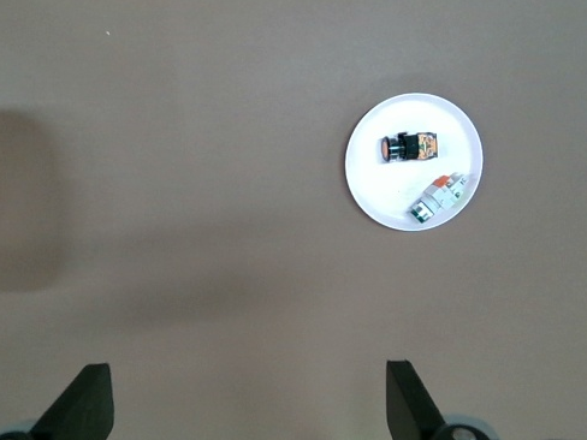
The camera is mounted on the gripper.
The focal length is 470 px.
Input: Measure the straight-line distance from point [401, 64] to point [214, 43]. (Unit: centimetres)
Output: Approximately 25 cm
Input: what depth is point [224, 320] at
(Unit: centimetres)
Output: Approximately 67 cm
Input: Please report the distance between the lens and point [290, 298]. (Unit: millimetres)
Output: Approximately 671 mm
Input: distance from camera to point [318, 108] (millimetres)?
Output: Approximately 625 mm
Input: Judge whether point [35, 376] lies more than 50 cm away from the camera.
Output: Yes
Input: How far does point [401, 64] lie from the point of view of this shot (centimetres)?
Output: Approximately 62 cm
